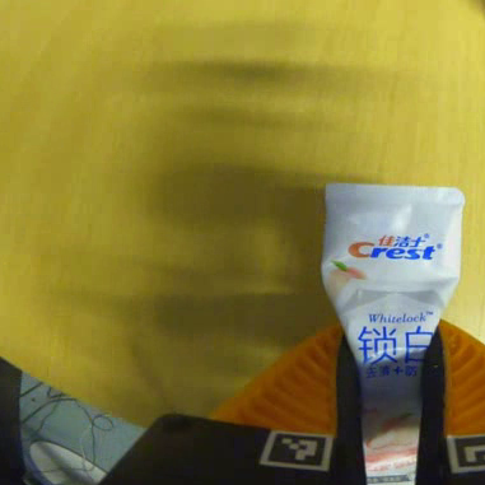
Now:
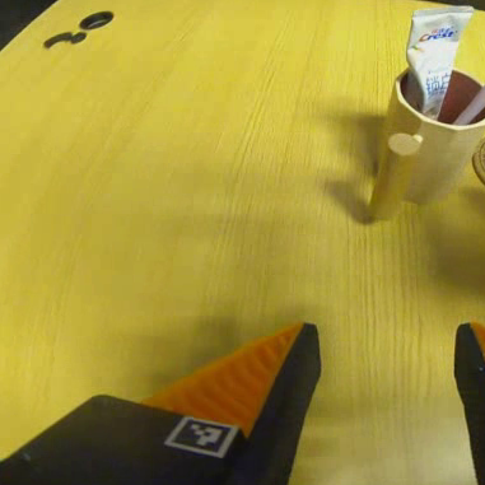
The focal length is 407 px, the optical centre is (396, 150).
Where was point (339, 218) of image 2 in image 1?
[479, 23]
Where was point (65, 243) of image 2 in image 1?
[161, 44]
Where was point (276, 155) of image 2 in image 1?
out of view
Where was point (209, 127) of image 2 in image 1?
out of view
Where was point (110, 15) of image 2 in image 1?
out of view
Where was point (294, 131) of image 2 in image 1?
out of view
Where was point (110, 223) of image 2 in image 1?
[218, 21]
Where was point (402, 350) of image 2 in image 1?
out of view
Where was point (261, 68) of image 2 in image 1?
out of view
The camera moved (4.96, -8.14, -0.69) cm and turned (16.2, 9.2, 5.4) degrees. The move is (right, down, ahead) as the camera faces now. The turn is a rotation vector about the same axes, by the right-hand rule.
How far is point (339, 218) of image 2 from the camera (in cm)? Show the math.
Same point in image 1: (479, 23)
Lens distortion: too large to triangulate
Estimated depth ≈ 30.5 cm
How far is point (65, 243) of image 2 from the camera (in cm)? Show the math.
Same point in image 1: (161, 44)
Lens distortion: too large to triangulate
Estimated depth ≈ 22.9 cm
